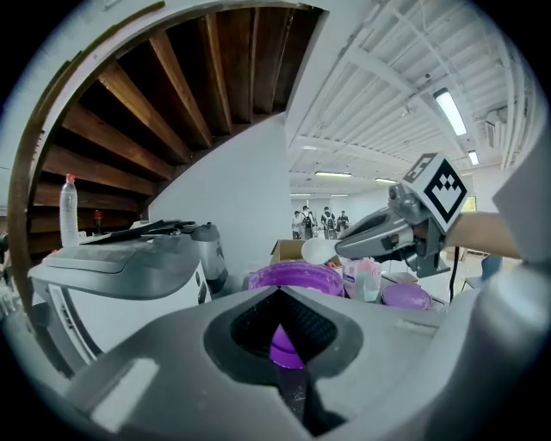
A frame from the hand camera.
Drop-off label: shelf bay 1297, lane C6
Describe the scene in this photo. A wide fisheye view shows an indoor room with white walls and a white ceiling with long lights, with the underside of a curved wooden staircase on the left. Grey gripper parts fill the foreground, with purple containers just beyond them and another gripper carrying a black and white marker on the right. Several people stand in the far background.
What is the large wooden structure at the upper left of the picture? The underside of a staircase.
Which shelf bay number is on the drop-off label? The label gives shelf bay 1297.
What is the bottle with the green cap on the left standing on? The bottle's cap is red, not green.
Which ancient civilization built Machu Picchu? Machu Picchu was built by the Inca in the 15th century.
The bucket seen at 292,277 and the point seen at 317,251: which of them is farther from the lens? It's the bucket.
